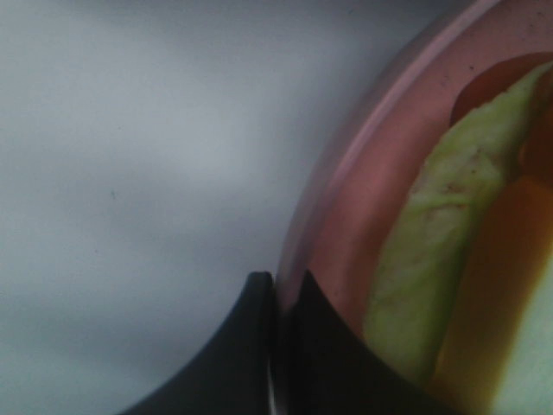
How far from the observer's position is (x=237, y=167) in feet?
0.702

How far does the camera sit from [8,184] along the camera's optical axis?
0.611 ft

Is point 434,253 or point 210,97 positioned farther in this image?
point 210,97

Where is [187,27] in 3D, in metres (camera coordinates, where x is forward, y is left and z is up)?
(0.192, 0.039, 0.072)

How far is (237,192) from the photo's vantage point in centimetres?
21.7

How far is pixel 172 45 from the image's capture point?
192mm

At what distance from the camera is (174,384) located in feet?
0.221

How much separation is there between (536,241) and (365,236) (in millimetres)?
41

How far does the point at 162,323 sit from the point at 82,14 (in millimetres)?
149

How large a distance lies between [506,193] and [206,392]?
0.092 metres

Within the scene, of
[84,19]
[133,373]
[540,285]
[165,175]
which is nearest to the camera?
[540,285]

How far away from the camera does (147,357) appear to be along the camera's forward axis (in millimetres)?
225

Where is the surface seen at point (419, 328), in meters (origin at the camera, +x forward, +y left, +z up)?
(0.119, -0.039, -0.037)

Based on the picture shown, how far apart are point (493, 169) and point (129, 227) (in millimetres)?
158

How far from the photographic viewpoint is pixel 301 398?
0.080m

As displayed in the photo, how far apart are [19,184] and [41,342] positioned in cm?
7.7

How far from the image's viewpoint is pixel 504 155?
4.56 inches

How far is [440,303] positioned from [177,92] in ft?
0.463

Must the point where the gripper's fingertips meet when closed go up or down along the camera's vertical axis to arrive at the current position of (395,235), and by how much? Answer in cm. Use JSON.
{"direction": "up", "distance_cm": 1.9}

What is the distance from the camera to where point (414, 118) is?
0.114m

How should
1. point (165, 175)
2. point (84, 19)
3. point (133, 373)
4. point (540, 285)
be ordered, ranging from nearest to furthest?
point (540, 285), point (84, 19), point (165, 175), point (133, 373)

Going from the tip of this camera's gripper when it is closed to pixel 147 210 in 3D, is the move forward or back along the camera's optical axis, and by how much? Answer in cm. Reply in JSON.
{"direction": "forward", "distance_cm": 8.5}

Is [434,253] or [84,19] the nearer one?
[434,253]

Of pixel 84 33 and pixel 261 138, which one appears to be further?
pixel 261 138

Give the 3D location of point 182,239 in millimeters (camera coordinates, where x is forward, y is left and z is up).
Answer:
(214, 47, -24)

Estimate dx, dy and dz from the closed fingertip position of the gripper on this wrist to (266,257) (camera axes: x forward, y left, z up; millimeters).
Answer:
(111, 6, -4)

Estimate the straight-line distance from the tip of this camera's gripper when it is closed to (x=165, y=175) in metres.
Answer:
0.106
